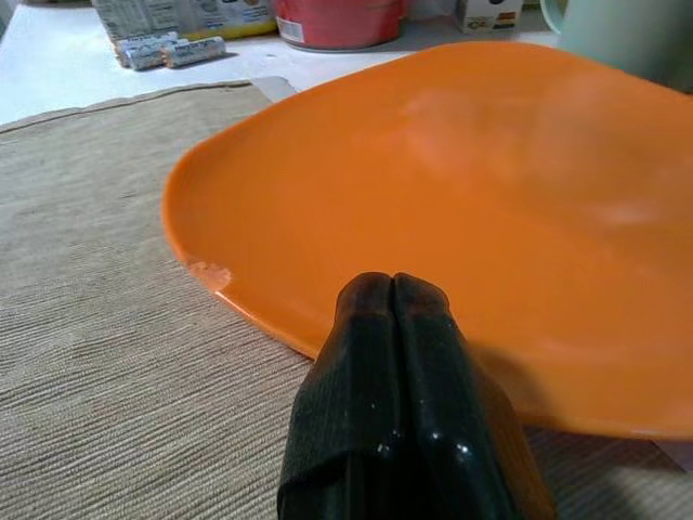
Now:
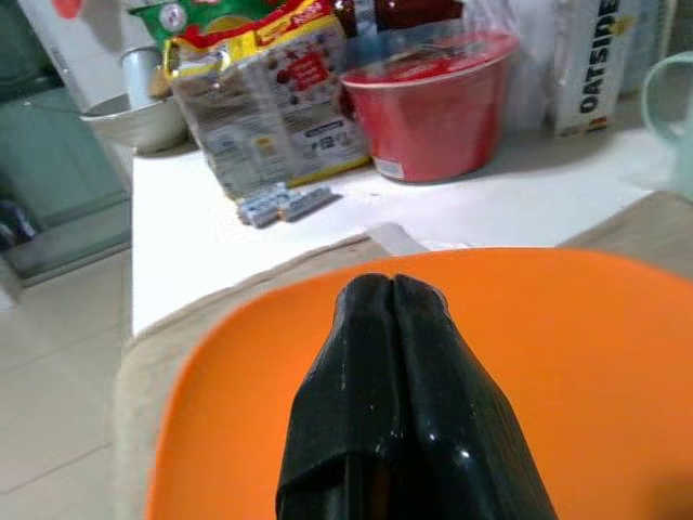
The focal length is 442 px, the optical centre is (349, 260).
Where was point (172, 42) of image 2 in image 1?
out of view
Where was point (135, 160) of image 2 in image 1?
[20, 7]
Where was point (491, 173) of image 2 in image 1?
[395, 50]
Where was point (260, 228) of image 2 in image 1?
[139, 70]
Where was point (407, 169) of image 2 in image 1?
[309, 33]
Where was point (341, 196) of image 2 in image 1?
[236, 54]
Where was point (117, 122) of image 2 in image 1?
out of view
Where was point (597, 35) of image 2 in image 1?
out of view
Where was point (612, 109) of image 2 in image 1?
[519, 9]
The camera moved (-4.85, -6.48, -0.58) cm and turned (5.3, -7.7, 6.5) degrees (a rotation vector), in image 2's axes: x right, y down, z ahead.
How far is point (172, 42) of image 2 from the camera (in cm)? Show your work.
Match in image 1: out of view, so can't triangulate
Depth by eye ≈ 34.1 cm
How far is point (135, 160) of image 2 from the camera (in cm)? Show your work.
Match in image 1: (20, 7)
Lens distortion: small
Without the rotation = (20, 7) rotated by (-5.3, 7.7, -6.5) degrees = (95, 107)
Disparity in y = 107 − 160 = -53 px
Pixels from centre = 107 − 260 = -153 px
Depth = (focal length × move down − pixels from centre × move ahead) ÷ disparity = (442 × (-6.48) − (-153) × (-0.58)) ÷ (-53) = (-2864.16 − 88.74) ÷ (-53) = -2952.9 ÷ (-53) = 55.7 cm
